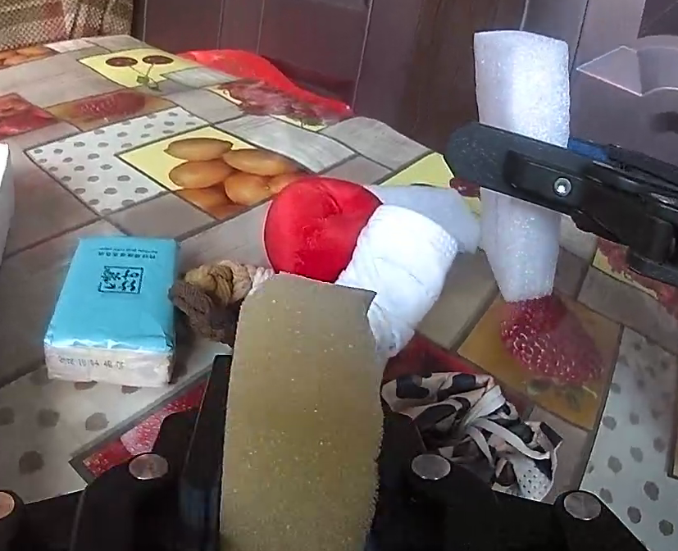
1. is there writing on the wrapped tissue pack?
yes, there's dark writing printed on it.
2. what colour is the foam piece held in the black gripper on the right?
white
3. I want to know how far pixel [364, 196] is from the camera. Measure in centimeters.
24.9
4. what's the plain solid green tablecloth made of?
the tablecloth isn't plain green, it's a patchwork print with fruit and polka dots.
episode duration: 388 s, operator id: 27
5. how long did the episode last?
the episode lasted 388 s.
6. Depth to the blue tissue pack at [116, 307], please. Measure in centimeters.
18.5
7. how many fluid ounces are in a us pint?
16 fluid ounces
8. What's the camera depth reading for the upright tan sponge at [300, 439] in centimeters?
6.9
